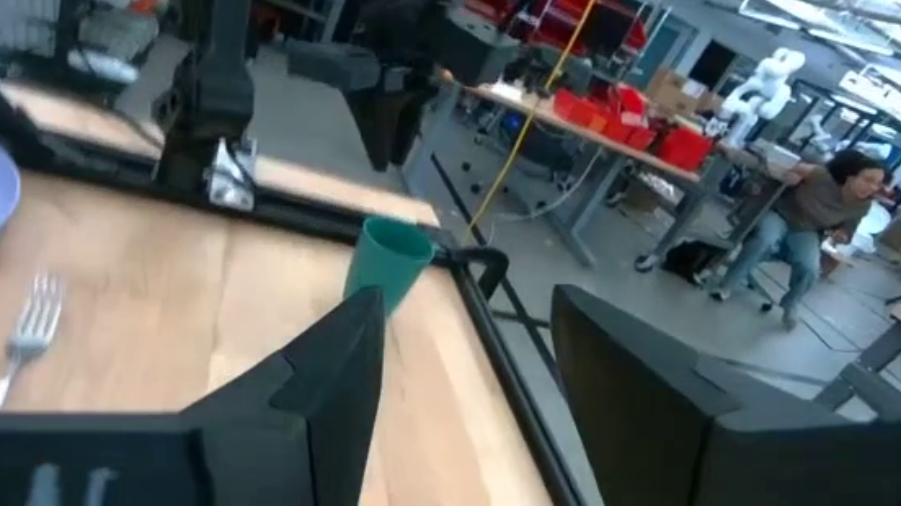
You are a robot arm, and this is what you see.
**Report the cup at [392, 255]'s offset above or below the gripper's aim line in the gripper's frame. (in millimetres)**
The gripper should go 161 millimetres down.

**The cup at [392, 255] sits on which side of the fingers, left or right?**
Left, that's it.

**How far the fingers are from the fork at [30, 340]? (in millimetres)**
404 millimetres away.

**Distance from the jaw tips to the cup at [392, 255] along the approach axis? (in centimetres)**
Approx. 36.9 centimetres.

